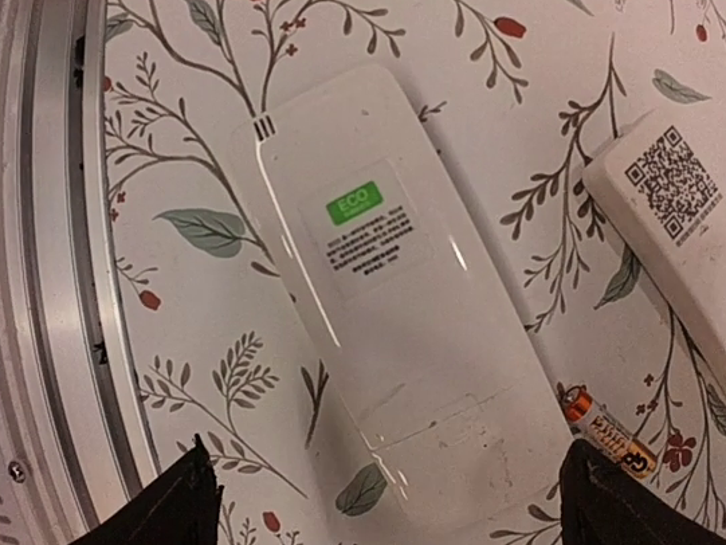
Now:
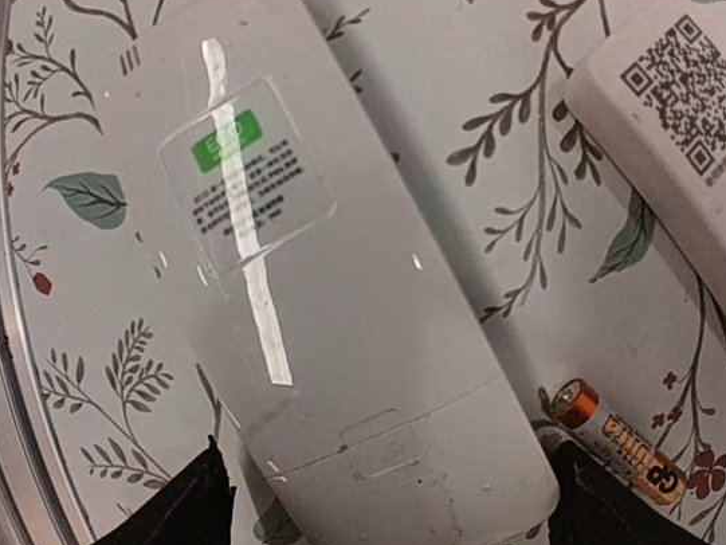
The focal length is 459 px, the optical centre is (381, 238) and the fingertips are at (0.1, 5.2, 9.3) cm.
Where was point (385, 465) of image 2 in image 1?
[462, 435]
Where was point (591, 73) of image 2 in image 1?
[605, 169]
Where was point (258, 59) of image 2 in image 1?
[379, 143]
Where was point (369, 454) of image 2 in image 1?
[451, 427]
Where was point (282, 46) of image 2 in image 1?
[394, 134]
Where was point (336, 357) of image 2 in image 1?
[429, 358]
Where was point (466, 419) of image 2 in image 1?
[518, 400]
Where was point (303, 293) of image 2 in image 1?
[409, 314]
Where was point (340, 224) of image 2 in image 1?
[438, 268]
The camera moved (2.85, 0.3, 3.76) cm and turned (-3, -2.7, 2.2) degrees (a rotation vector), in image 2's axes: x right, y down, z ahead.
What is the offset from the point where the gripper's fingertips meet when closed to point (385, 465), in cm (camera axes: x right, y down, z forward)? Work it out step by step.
Match in image 1: (462, 435)
Lens distortion: too large to triangulate
Estimated depth ≈ 8.1 cm
Right of the camera ≈ 0.1 cm
Down from the camera ≈ 4.4 cm
Offset = (right, down, depth) − fingertips = (0.1, 4.4, 8.1) − (0.1, 5.2, 9.3) = (0.0, -0.8, -1.2) cm
Between the fingers? maybe
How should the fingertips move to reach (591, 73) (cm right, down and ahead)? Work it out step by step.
Match in image 1: (605, 169)
Lens distortion: too large to triangulate
Estimated depth ≈ 7.6 cm
Right of the camera ≈ 3.9 cm
Down from the camera ≈ -3.1 cm
Offset = (right, down, depth) − fingertips = (3.9, -3.1, 7.6) − (0.1, 5.2, 9.3) = (3.8, -8.3, -1.7) cm
Between the fingers? no
